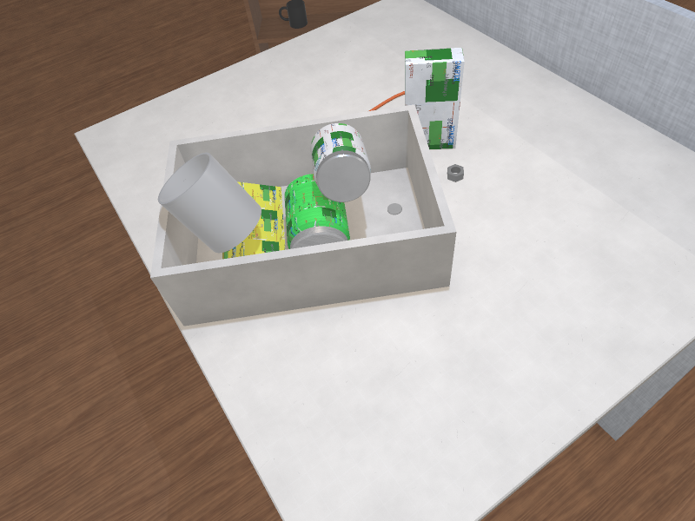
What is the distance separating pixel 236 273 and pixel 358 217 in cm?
24.7

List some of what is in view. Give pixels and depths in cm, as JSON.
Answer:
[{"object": "nut", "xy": [455, 169], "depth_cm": 85.0}, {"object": "jar", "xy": [313, 215], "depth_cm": 69.9}, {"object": "mug", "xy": [210, 203], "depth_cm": 63.2}]

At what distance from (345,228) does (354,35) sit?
0.631m

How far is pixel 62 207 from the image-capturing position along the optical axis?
7.417ft

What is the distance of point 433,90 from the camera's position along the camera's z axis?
0.799 meters

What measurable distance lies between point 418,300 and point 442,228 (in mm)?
127

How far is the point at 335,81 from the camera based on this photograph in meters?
1.043

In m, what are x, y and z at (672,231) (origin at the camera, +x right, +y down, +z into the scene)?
(0.475, -0.042, 0.744)

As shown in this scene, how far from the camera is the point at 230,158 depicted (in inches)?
31.79

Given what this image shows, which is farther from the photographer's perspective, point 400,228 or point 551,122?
point 551,122

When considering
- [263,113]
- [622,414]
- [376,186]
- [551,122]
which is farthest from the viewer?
[622,414]

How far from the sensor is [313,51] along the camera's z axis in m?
1.117

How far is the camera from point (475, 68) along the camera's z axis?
102.7cm

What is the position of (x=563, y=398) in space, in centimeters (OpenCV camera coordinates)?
(25.9, 16.5, 61.1)

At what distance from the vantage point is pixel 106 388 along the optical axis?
171.1 centimetres

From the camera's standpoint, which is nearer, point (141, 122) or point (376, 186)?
point (376, 186)

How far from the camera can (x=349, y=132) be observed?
2.321 ft

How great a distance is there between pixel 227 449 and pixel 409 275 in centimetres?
112.2
